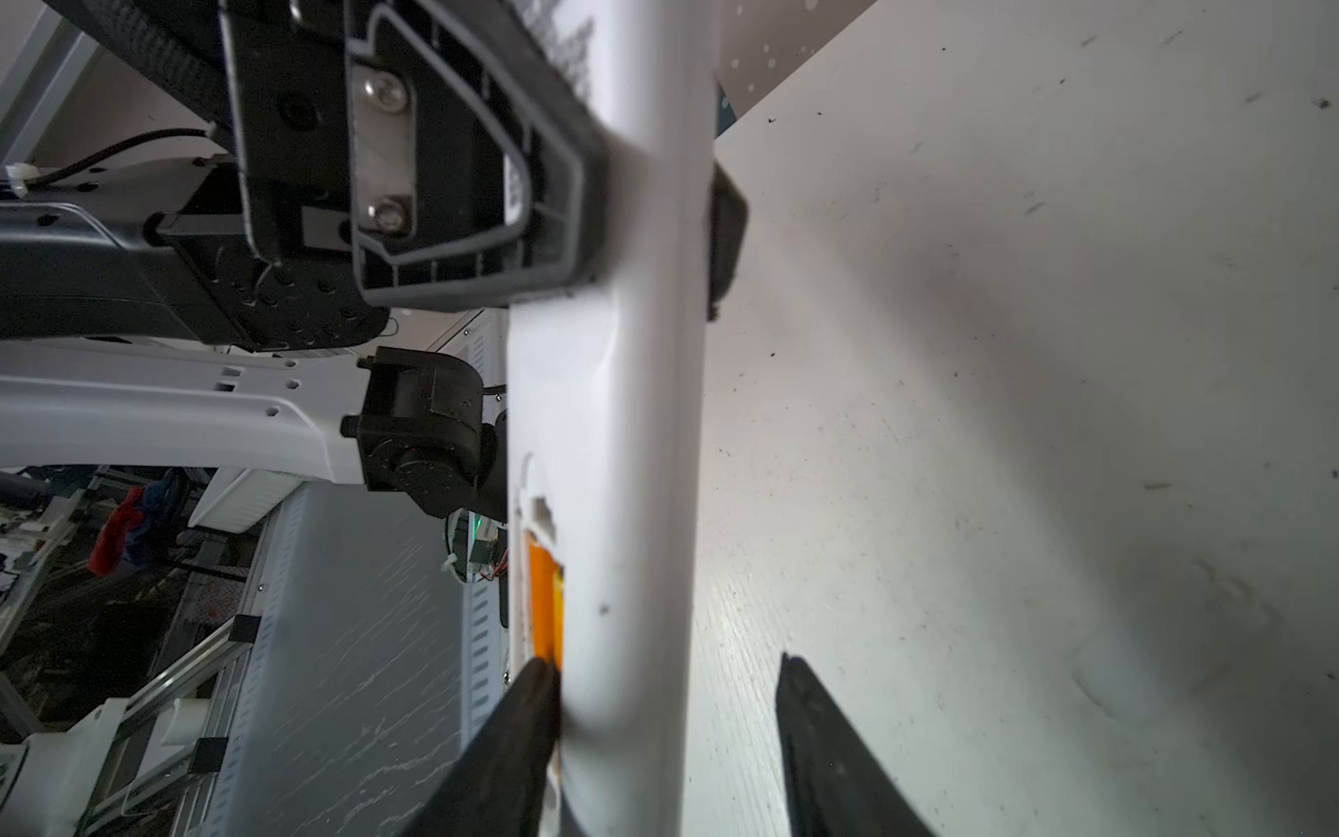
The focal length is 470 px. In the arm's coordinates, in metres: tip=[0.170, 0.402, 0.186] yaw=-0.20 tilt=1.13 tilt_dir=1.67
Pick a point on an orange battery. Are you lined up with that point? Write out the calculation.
Orange battery: at (545, 601)
Going straight down, the gripper lands at: (662, 679)
Gap right in the image ~ -0.011 m
Gap up in the image ~ 0.011 m
Image right, in the arm's axes = (cos(yaw), sin(yaw)) = (cos(-0.20), sin(-0.20)) = (0.980, -0.199)
Image up, in the arm's axes = (-sin(yaw), cos(yaw)) = (0.199, 0.980)
Move = gap right * image right + gap up * image up = -0.011 * (0.980, -0.199) + 0.011 * (0.199, 0.980) = (-0.009, 0.013) m
Target = tip + move = (0.170, 0.402) + (-0.009, 0.013) = (0.161, 0.415) m
Distance to move = sqrt((-0.009)**2 + 0.013**2) = 0.016 m
Lined up (within 0.02 m)? 0.016 < 0.02, so yes
